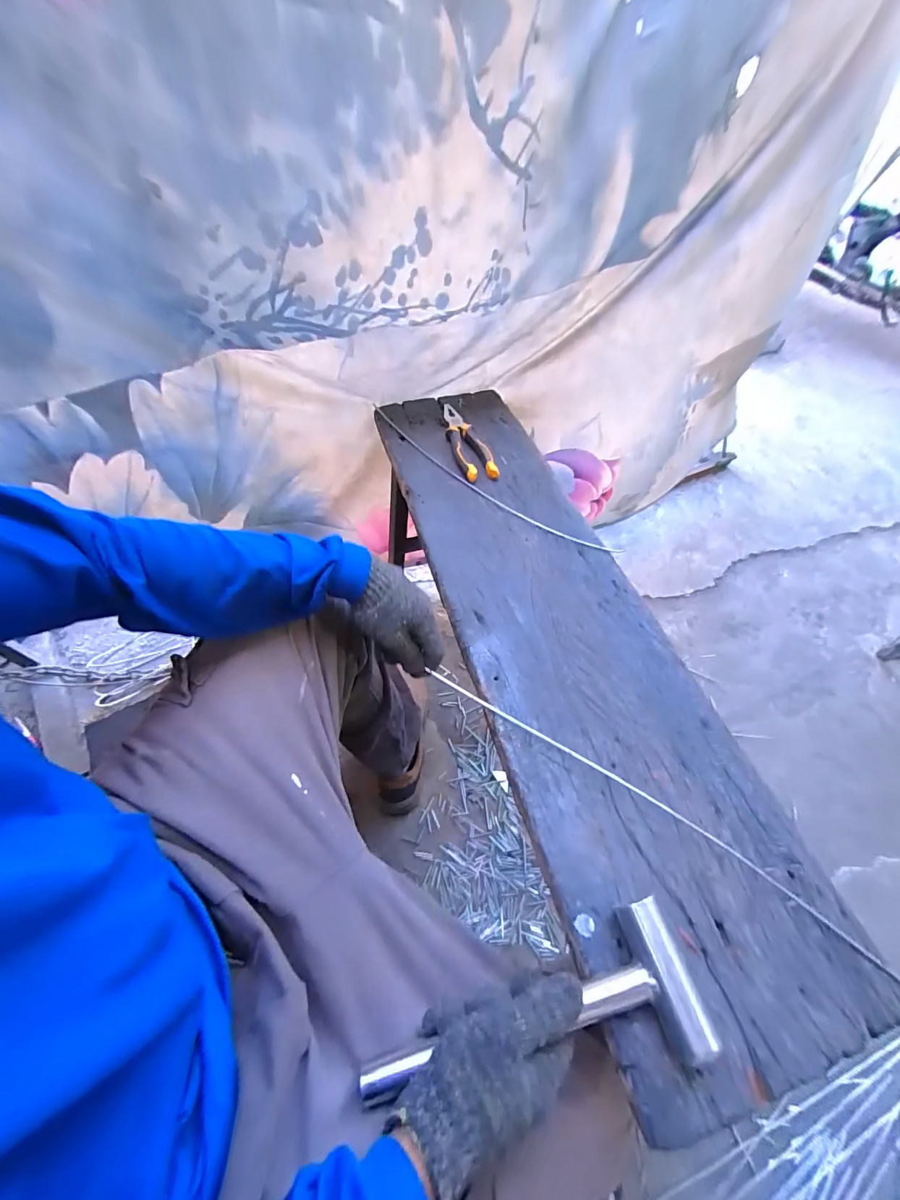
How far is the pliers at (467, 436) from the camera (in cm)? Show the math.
Edges: (442, 404), (477, 479)
Physical span across the line of sight ≈ 14.1 cm
Span in pixels = √((477 - 442)² + (479 - 404)²) = 83 px
Focal length ≈ 430 px
Depth = focal length × physical span / span in pixels = 430 × 14.1 / 83 = 73.0 cm
